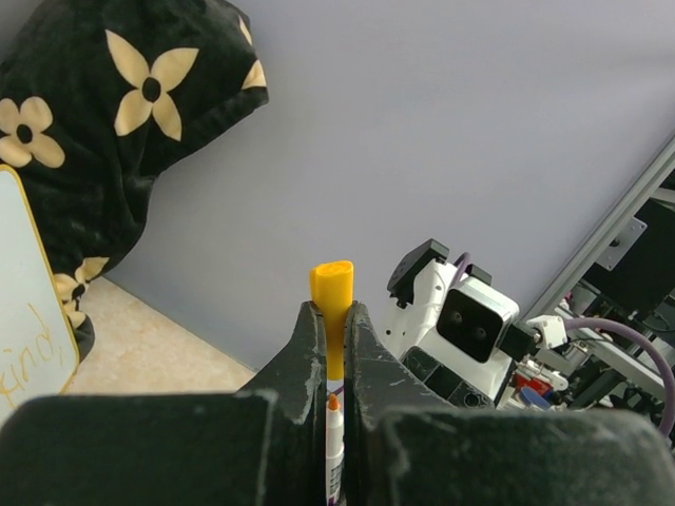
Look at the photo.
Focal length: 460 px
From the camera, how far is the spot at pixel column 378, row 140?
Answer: about 0.809m
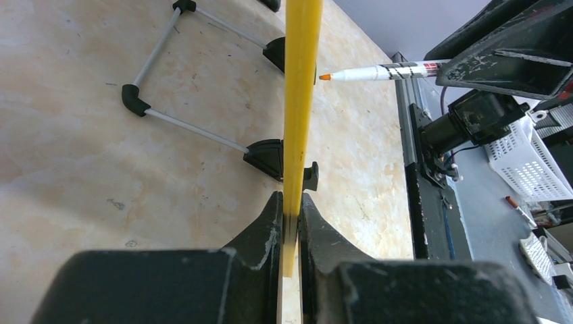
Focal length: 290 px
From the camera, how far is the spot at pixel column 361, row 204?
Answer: about 0.337m
